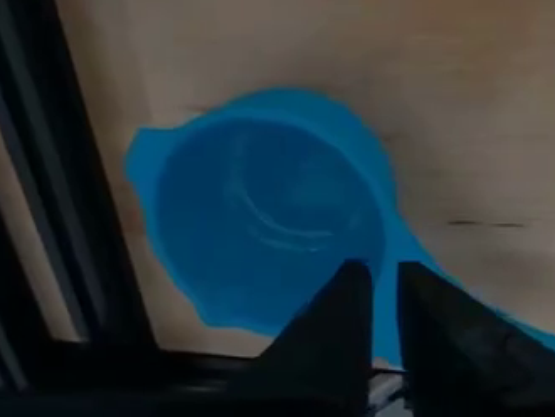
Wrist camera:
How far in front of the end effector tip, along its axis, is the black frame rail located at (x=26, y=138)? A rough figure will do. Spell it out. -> Four inches
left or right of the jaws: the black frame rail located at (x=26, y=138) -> Left
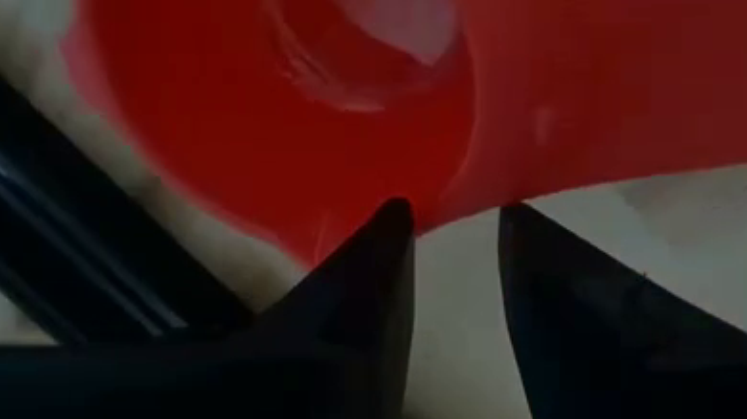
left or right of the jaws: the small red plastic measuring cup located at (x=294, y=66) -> Left
